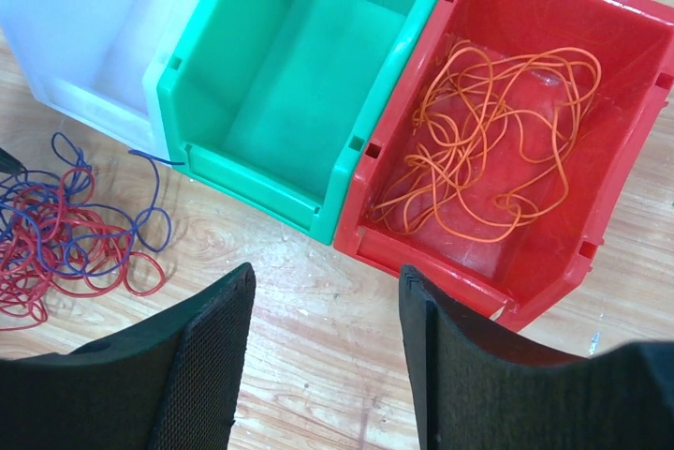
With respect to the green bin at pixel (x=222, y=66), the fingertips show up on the right side of the frame.
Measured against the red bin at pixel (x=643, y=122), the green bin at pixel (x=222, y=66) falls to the left in the image.
